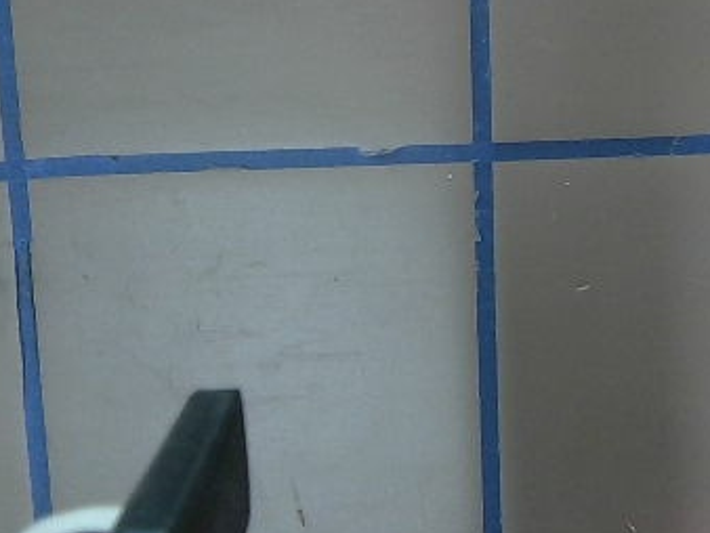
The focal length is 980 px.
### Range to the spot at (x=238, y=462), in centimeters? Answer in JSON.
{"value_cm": 14.6}

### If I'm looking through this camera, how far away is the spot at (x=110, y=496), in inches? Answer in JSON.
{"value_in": 21.7}

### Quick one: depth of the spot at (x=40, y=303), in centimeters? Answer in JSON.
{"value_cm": 53.1}

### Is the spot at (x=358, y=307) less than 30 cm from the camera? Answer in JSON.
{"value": false}

